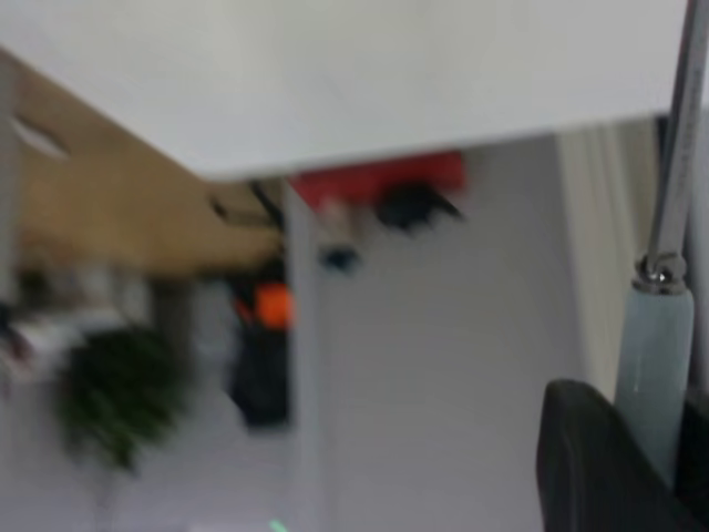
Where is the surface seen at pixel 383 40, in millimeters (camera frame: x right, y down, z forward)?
(15, -165, 481)

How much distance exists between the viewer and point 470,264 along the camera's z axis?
5.379 feet

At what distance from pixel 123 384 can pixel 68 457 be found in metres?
0.47

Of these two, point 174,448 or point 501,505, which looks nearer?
point 501,505

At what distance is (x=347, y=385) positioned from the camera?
67.57 inches

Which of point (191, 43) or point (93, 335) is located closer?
point (191, 43)

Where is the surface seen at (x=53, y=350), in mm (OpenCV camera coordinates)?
(-1610, 401, 3580)

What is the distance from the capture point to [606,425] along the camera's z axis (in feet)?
0.35

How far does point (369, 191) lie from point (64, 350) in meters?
2.58

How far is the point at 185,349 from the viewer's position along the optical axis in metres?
3.84

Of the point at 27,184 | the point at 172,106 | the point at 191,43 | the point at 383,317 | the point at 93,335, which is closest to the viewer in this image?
the point at 191,43

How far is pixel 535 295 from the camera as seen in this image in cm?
157.8

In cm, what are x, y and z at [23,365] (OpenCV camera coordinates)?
(-173.4, 46.7, 351.7)

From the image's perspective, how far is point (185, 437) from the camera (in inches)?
149.26

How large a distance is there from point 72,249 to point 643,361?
367.3 cm

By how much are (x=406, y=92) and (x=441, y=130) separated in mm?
101

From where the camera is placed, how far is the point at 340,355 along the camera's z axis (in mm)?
1732

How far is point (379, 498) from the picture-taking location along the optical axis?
1651mm

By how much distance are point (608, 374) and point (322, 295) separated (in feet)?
2.38

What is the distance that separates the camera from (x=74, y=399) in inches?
148.79

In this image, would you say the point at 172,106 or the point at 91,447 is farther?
the point at 91,447

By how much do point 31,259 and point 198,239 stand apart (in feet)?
2.75

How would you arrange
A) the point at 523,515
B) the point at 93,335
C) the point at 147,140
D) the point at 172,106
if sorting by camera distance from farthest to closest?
1. the point at 93,335
2. the point at 523,515
3. the point at 147,140
4. the point at 172,106
